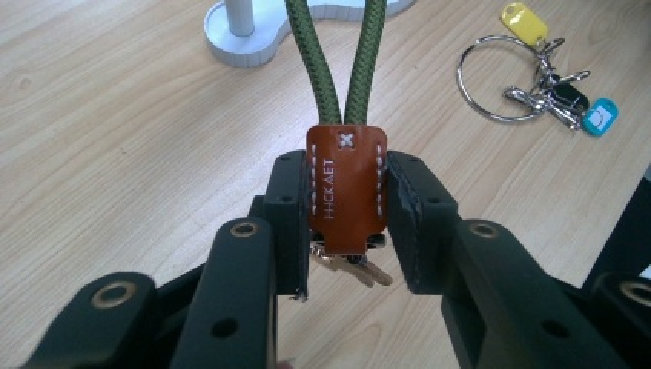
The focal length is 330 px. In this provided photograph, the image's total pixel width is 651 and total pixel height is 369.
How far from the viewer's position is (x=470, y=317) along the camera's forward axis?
2.89 inches

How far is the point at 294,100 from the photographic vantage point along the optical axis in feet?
0.864

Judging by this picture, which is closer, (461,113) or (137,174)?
(137,174)

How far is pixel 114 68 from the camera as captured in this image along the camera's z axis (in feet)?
0.826

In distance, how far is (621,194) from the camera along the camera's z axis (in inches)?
10.82

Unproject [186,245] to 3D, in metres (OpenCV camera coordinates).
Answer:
(-0.091, 0.041, 0.219)

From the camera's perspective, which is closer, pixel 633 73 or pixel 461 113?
pixel 461 113

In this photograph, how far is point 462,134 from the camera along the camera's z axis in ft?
0.899

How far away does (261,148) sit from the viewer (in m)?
0.247

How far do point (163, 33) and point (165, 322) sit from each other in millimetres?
270

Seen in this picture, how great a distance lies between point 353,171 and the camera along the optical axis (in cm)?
10.0

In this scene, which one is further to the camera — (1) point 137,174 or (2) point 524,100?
(2) point 524,100

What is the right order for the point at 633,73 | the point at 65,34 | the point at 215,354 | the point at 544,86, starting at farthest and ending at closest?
the point at 633,73 > the point at 544,86 > the point at 65,34 > the point at 215,354

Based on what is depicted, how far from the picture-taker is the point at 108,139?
9.22 inches

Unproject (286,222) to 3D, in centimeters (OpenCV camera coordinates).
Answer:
(-0.9, 0.9, 8.0)

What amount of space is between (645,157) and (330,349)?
31.7cm

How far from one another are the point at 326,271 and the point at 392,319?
0.054 meters

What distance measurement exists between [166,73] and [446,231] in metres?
0.252

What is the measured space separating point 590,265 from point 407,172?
245 mm

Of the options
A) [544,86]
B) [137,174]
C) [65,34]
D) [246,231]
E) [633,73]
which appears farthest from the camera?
[633,73]

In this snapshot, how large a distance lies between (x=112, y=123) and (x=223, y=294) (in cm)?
23.4

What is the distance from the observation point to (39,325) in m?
0.194

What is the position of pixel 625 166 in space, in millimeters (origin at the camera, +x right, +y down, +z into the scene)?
(261, -15, 285)
